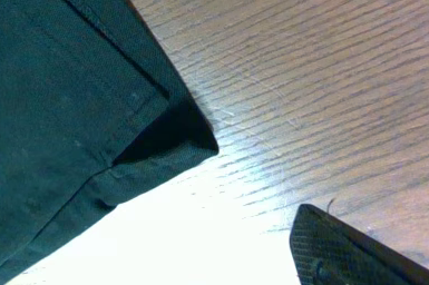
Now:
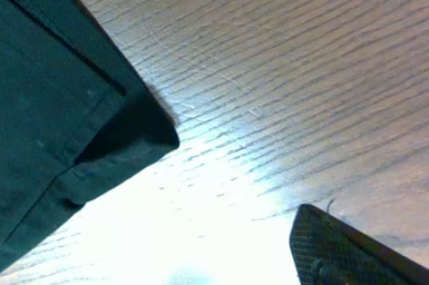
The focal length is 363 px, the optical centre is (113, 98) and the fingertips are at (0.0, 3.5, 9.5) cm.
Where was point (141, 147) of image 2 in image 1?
[186, 151]
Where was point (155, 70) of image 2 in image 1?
[199, 76]
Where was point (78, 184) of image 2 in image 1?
[113, 185]
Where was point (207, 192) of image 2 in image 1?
[237, 200]
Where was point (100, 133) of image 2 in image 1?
[141, 135]
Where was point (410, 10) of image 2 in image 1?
out of view
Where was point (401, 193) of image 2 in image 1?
out of view
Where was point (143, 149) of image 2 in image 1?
[187, 154]
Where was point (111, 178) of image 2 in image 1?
[147, 181]
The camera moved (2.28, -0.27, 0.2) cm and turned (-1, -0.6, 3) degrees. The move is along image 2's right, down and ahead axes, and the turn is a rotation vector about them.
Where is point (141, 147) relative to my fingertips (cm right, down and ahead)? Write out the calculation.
Same point in image 1: (186, 151)
Lens distortion: small
With the camera's turn undone = (186, 151) rotated by (1, 0.6, -3) degrees = (192, 141)
Parallax in x = 192 - 141 = 51 px
Pixels from centre = 192 - 113 = 79 px
Depth = (focal length * move right - pixels from centre * move ahead) / parallax = (363 * 2.28 - 79 * 0.2) / 51 = (827.64 - 15.8) / 51 = 811.84 / 51 = 15.9 cm
Right of the camera = (x - centre x) * depth / focal length = (141 - 113) * 15.9 / 363 = 1.2 cm
Down from the camera = (y - centre y) * depth / focal length = (147 - 98) * 15.9 / 363 = 2.1 cm
From the fingertips = (right, down, depth) - fingertips = (1.2, 2.1, 15.9) - (0.0, 3.5, 9.5) = (1.2, -1.4, 6.4) cm
Between the fingers? no
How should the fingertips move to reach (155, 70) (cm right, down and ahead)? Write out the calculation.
Same point in image 1: (199, 76)
Lens distortion: small
With the camera's turn undone = (199, 76) rotated by (1, 0.6, -3) degrees = (202, 65)
Parallax in x = 202 - 155 = 47 px
Pixels from centre = 202 - 113 = 89 px
Depth = (focal length * move right - pixels from centre * move ahead) / parallax = (363 * 2.28 - 89 * 0.2) / 47 = (827.64 - 17.8) / 47 = 809.84 / 47 = 17.2 cm
Right of the camera = (x - centre x) * depth / focal length = (155 - 113) * 17.2 / 363 = 2.0 cm
Down from the camera = (y - centre y) * depth / focal length = (70 - 98) * 17.2 / 363 = -1.3 cm
From the fingertips = (right, down, depth) - fingertips = (2.0, -1.3, 17.2) - (0.0, 3.5, 9.5) = (2.0, -4.8, 7.7) cm
Between the fingers? no
